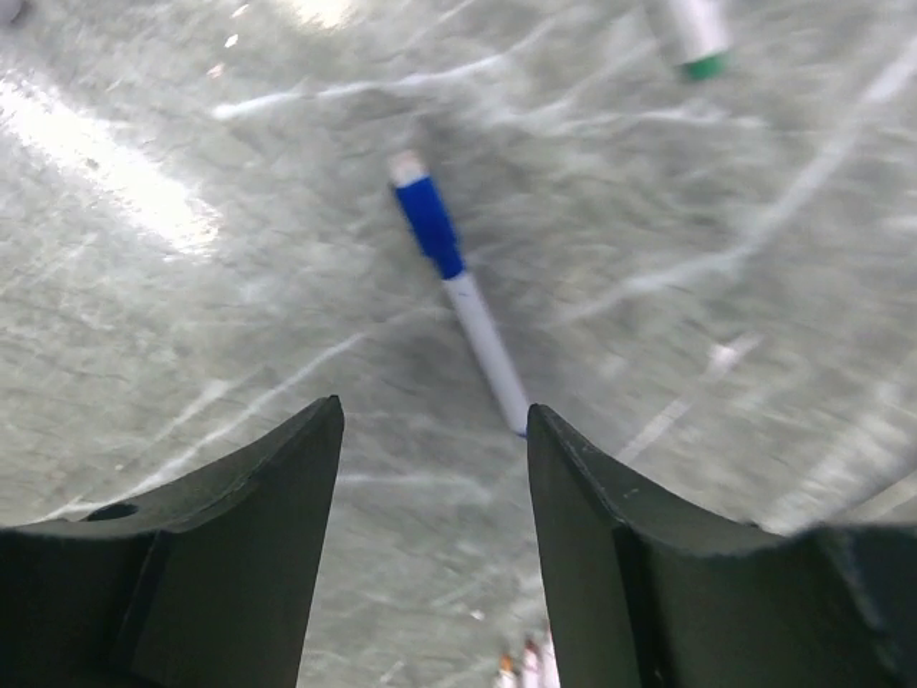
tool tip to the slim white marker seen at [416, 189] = 2.5 in
